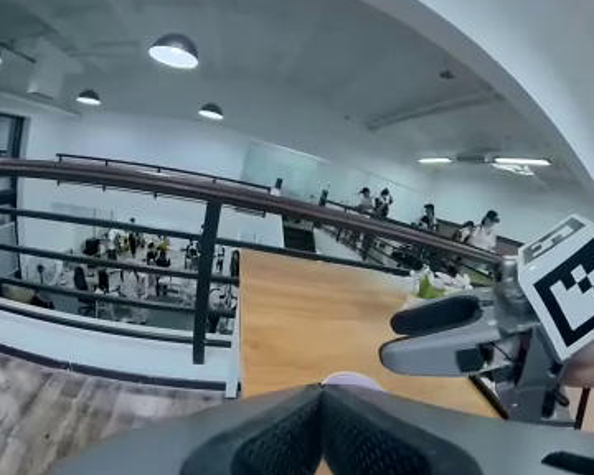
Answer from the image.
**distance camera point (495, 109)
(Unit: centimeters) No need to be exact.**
340 centimeters, roughly.

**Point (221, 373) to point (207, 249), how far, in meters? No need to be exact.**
Roughly 0.64 meters.

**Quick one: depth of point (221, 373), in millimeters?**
Somewhere near 1145 millimeters.

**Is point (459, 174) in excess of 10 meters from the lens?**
No

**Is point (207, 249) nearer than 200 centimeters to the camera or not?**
Yes

